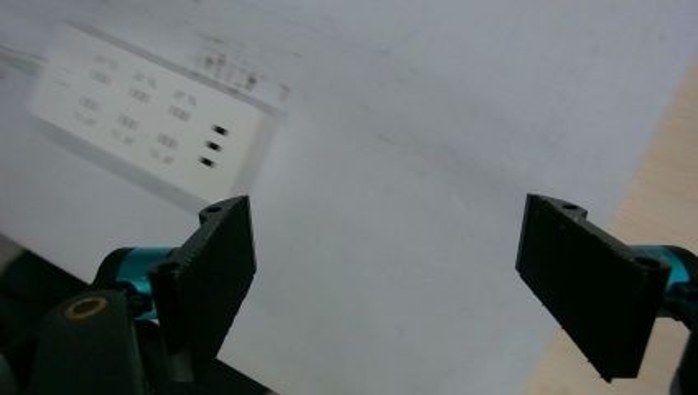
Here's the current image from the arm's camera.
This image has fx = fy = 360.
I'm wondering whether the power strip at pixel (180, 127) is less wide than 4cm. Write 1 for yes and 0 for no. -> 0
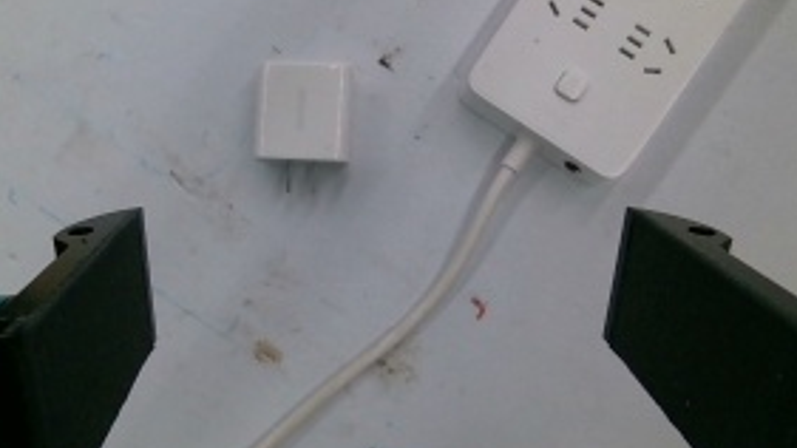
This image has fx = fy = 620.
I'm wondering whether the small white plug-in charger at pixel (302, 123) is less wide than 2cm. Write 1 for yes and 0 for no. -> 0
